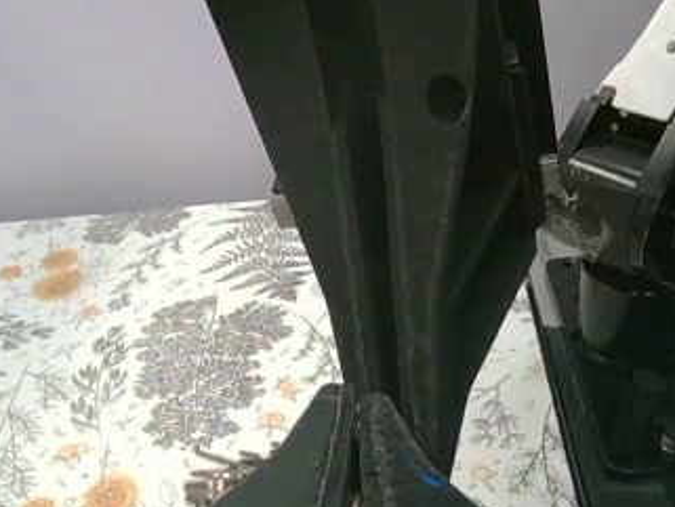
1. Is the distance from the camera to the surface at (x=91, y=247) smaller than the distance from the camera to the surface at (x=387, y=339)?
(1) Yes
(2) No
2
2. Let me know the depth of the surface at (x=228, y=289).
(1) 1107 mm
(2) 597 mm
2
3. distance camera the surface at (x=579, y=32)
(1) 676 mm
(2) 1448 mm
1
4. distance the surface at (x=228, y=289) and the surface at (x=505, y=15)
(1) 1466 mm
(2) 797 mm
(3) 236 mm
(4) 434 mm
4
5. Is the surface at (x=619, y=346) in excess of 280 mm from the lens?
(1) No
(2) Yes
2
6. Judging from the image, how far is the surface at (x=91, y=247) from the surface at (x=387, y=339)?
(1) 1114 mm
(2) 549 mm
2
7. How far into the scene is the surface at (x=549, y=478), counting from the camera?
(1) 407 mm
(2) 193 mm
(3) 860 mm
1
